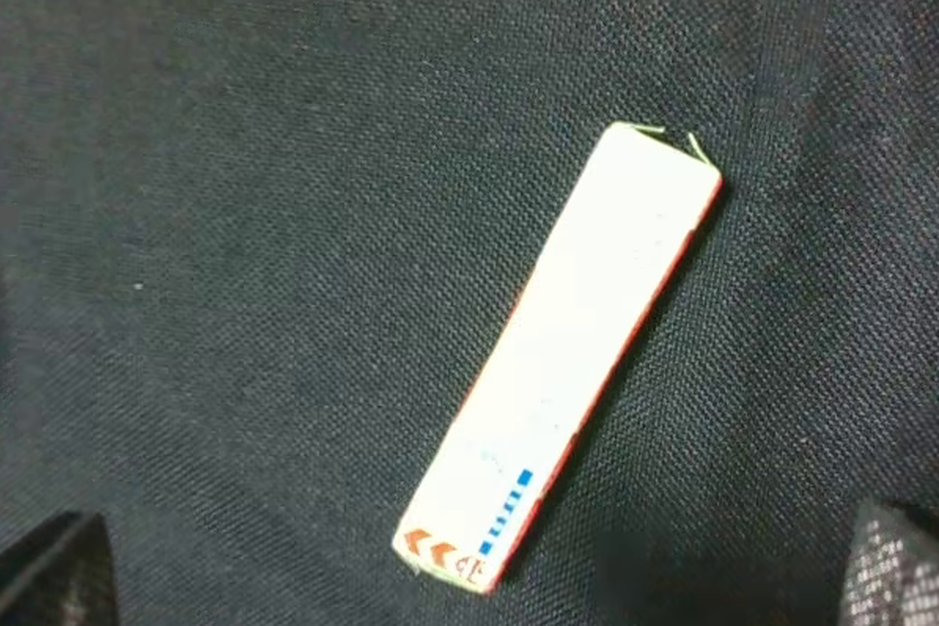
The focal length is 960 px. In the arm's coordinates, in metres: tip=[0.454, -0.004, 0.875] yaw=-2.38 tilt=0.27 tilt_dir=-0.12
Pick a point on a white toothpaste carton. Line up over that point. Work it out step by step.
White toothpaste carton: pixel (642, 195)
Where the gripper would land: (525, 358)
Error right in the picture ≈ 0.027 m
Error up in the picture ≈ 0.040 m
Picture right, in the arm's axes = (cos(yaw), sin(yaw)) = (cos(-2.38), sin(-2.38)) = (-0.724, -0.690)
Picture up, in the arm's axes = (-sin(yaw), cos(yaw)) = (0.690, -0.724)
Move = error right × picture right + error up × picture up = 0.027 × (-0.724, -0.690) + 0.040 × (0.690, -0.724) = (0.008, -0.048) m
Target = tip + move = (0.454, -0.004) + (0.008, -0.048) = (0.462, -0.052) m
Length of the move = √(0.008² + (-0.048)²) = 0.049 m
Lined up before the move (within 0.02 m)? 0.049 ≥ 0.02, so no
